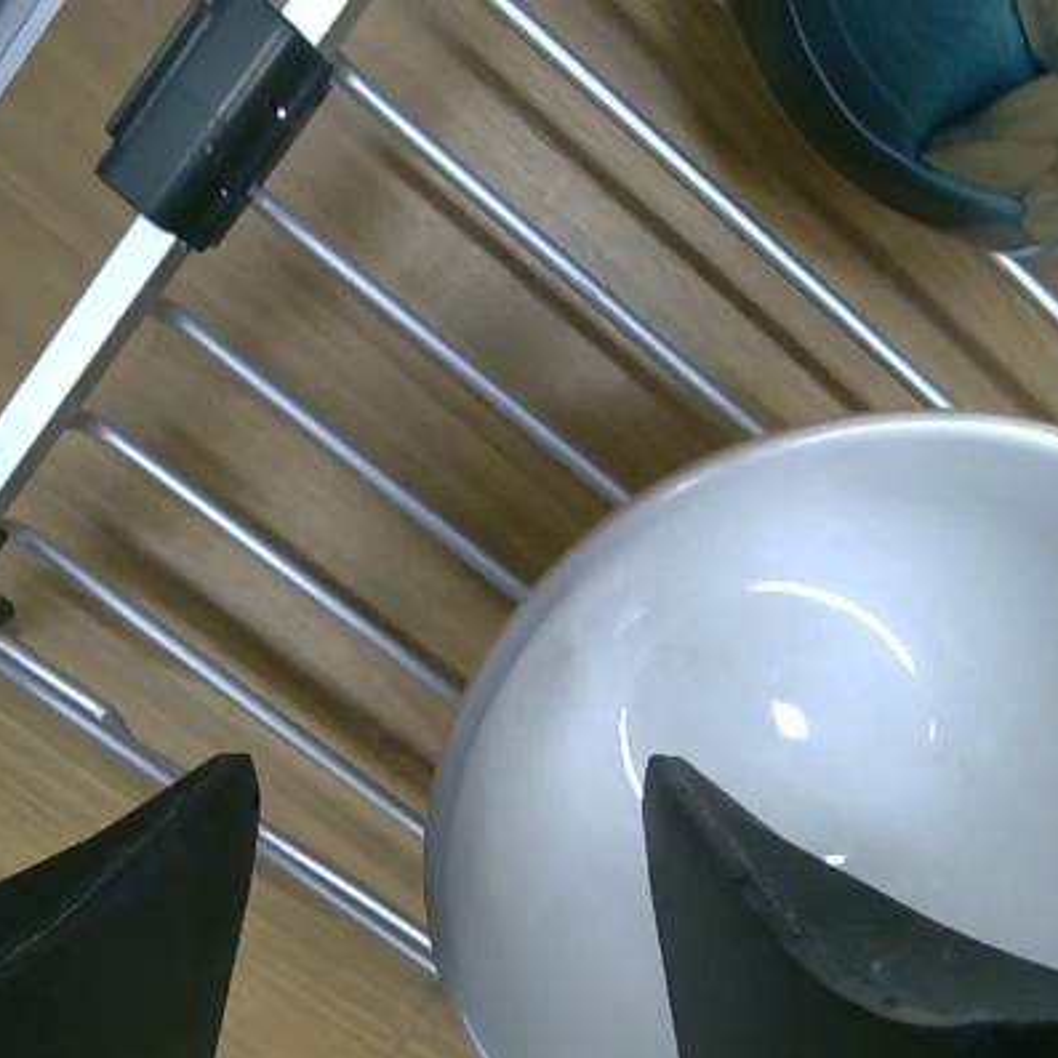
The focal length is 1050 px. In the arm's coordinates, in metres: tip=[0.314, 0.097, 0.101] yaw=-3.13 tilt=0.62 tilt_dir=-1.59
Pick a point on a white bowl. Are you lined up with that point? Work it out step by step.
White bowl: pixel (979, 654)
Where the gripper would land if it went straight down: (447, 783)
Error right in the image ≈ 0.087 m
Error up in the image ≈ 0.012 m
Image right, in the arm's axes = (cos(yaw), sin(yaw)) = (cos(-3.13), sin(-3.13)) = (-1.000, -0.012)
Image up, in the arm's axes = (-sin(yaw), cos(yaw)) = (0.012, -1.000)
Move = error right * image right + error up * image up = 0.087 * (-1.000, -0.012) + 0.012 * (0.012, -1.000) = (-0.087, -0.013) m
Target = tip + move = (0.314, 0.097) + (-0.087, -0.013) = (0.227, 0.084) m
Distance to move = sqrt((-0.087)^2 + (-0.013)^2) = 0.088 m
Lined up (within 0.02 m)? 0.088 >= 0.02, so no
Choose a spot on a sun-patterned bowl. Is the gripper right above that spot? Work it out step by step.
Sun-patterned bowl: pixel (1032, 126)
Where the gripper would land if it went straight down: (447, 783)
Error right in the image ≈ 0.075 m
Error up in the image ≈ 0.087 m
Image right, in the arm's axes = (cos(yaw), sin(yaw)) = (cos(-3.13), sin(-3.13)) = (-1.000, -0.012)
Image up, in the arm's axes = (-sin(yaw), cos(yaw)) = (0.012, -1.000)
Move = error right * image right + error up * image up = 0.075 * (-1.000, -0.012) + 0.087 * (0.012, -1.000) = (-0.074, -0.088) m
Target = tip + move = (0.314, 0.097) + (-0.074, -0.088) = (0.240, 0.009) m
Distance to move = sqrt((-0.074)^2 + (-0.088)^2) = 0.115 m
Lined up (within 0.02 m)? 0.115 >= 0.02, so no
